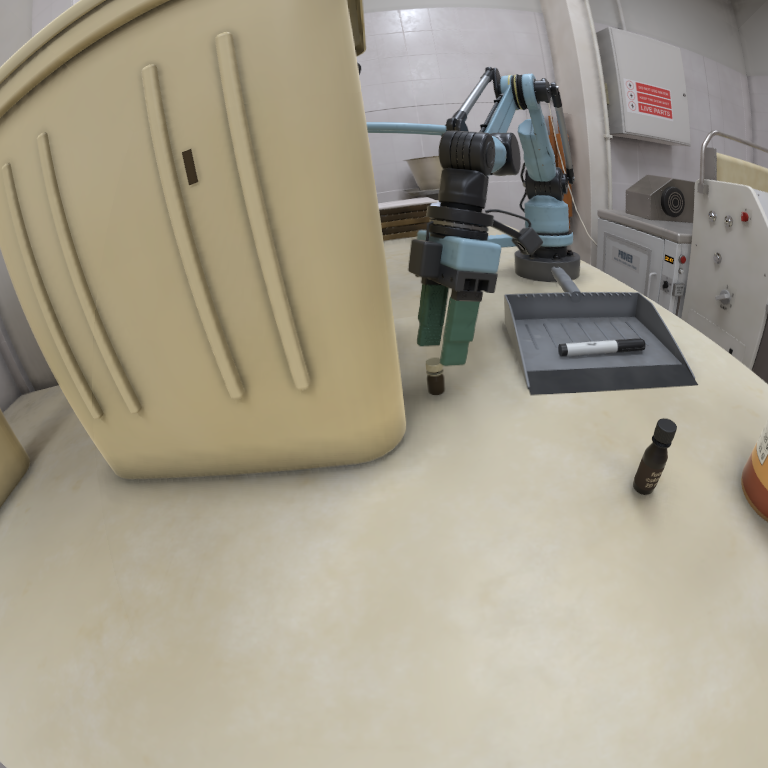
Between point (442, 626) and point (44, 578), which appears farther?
point (44, 578)

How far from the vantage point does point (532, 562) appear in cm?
23.6

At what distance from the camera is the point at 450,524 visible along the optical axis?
0.923ft

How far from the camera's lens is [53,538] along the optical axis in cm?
29.2

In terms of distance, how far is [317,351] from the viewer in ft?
0.943

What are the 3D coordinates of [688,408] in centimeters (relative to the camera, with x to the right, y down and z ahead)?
(35.6, 2.9, 33.2)

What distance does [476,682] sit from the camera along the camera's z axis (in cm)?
17.0

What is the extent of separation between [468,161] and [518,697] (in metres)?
0.430

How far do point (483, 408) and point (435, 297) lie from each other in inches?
5.39

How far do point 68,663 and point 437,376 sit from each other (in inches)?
19.21

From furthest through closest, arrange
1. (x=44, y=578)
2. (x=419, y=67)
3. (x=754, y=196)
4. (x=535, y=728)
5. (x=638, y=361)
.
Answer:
(x=419, y=67)
(x=754, y=196)
(x=638, y=361)
(x=44, y=578)
(x=535, y=728)

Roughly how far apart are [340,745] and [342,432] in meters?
0.253

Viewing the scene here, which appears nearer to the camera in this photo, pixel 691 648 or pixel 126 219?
pixel 691 648

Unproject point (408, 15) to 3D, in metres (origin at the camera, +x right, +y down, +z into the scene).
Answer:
(0.126, -1.892, 1.235)

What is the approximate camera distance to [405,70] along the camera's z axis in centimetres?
141.7

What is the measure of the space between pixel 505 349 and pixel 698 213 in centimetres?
111.3

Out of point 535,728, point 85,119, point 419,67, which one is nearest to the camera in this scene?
point 535,728

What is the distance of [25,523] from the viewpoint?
310mm

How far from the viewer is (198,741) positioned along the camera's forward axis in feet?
0.455

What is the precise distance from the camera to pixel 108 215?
0.703ft

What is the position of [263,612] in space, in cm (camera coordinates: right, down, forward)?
(-9.0, 17.0, 23.0)

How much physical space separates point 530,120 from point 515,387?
0.535 meters
